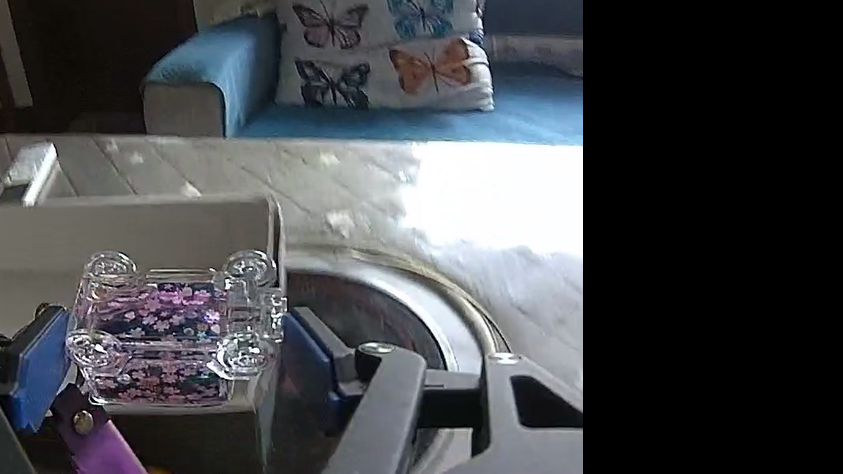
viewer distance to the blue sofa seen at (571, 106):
1.487 m.
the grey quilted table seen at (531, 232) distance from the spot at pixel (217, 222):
0.266 m.
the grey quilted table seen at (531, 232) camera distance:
0.475 m.
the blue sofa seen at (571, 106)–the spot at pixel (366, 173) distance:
1.189 m.
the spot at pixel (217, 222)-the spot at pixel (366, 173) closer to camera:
The spot at pixel (217, 222).
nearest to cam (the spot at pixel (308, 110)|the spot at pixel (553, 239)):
The spot at pixel (553, 239).
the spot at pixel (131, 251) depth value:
0.439 m.
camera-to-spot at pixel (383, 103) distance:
1.538 m.
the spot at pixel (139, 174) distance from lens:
0.616 m.
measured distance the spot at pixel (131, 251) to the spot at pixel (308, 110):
1.185 m.
